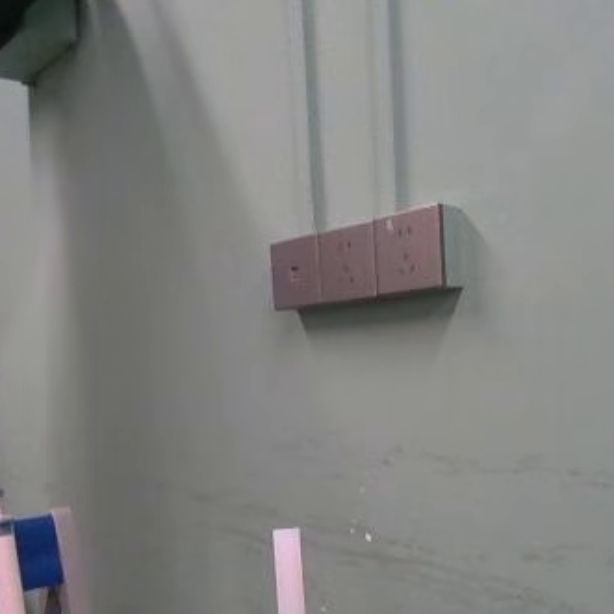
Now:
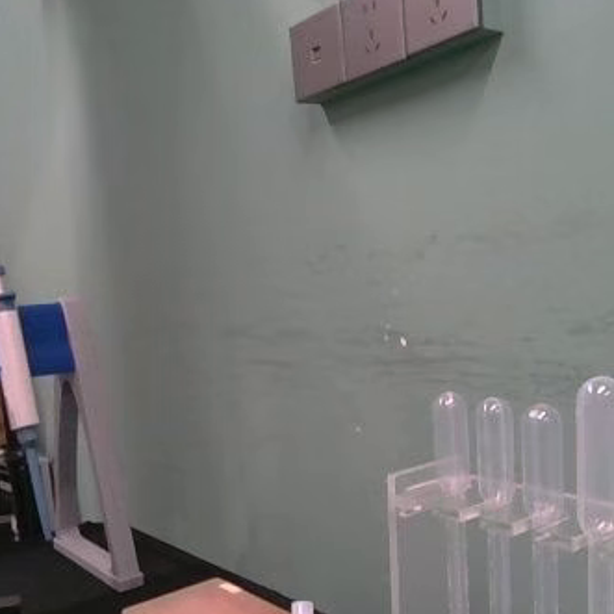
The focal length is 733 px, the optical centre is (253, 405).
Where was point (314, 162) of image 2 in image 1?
[288, 360]
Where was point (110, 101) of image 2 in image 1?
[92, 261]
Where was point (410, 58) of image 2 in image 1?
[381, 296]
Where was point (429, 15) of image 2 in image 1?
[398, 266]
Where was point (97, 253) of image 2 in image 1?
[70, 396]
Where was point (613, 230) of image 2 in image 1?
[559, 476]
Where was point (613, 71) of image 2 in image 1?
[557, 340]
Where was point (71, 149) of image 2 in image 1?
[50, 296]
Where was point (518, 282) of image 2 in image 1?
[475, 504]
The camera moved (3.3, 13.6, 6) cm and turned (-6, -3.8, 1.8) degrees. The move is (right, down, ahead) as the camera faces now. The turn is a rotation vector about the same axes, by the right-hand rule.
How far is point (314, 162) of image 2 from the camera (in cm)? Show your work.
In image 1: (288, 360)
Lens distortion: small
Without the rotation = (288, 360) rotated by (6, 3.8, -1.8) degrees = (335, 280)
Disparity in y = 280 - 162 = 118 px
Pixels from centre = 280 - 405 = -125 px
Depth = (focal length × move down - pixels from centre × move ahead) / disparity = (733 × 13.6 - (-125) × 6) / 118 = (9968.8 - (-750)) / 118 = 10718.8 / 118 = 90.8 cm
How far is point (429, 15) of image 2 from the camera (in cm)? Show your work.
In image 1: (398, 266)
Lens distortion: small
Without the rotation = (398, 266) rotated by (6, 3.8, -1.8) degrees = (448, 176)
Disparity in y = 176 - 15 = 161 px
Pixels from centre = 176 - 405 = -229 px
Depth = (focal length × move down - pixels from centre × move ahead) / disparity = (733 × 13.6 - (-229) × 6) / 161 = (9968.8 - (-1374)) / 161 = 11342.8 / 161 = 70.5 cm
